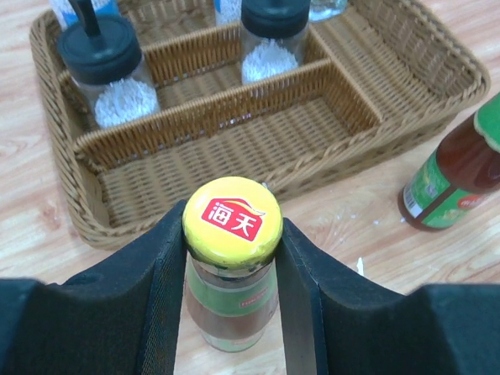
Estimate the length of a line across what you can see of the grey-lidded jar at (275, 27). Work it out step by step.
Real size: about 5.7 cm
Endpoints: (242, 27), (306, 28)
Apparent size = sqrt((306 - 242)^2 + (28 - 27)^2) = 64 px
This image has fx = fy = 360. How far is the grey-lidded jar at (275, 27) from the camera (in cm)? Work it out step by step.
Depth = focal length * real size / apparent size = 360 * 5.7 / 64 = 32.1 cm
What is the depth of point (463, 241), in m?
0.328
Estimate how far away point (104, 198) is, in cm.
33.8
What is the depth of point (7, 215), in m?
0.343
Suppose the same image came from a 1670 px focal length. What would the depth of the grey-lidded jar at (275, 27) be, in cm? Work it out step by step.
Depth = focal length * real size / apparent size = 1670 * 5.7 / 64 = 148.7 cm
